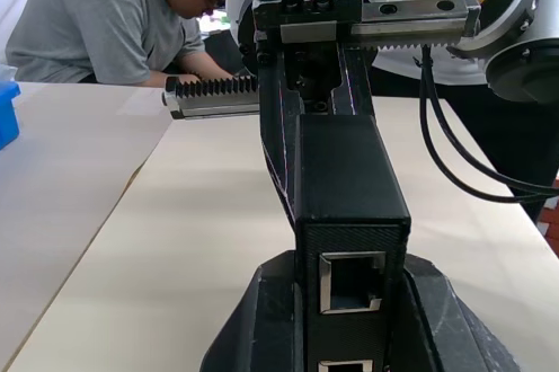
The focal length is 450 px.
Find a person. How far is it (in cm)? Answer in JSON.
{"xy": [112, 28], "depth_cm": 95.7}
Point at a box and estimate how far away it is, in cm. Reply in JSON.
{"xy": [352, 197], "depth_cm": 7.7}
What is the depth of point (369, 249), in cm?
7.5
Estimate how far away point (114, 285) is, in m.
0.330
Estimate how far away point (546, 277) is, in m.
0.349
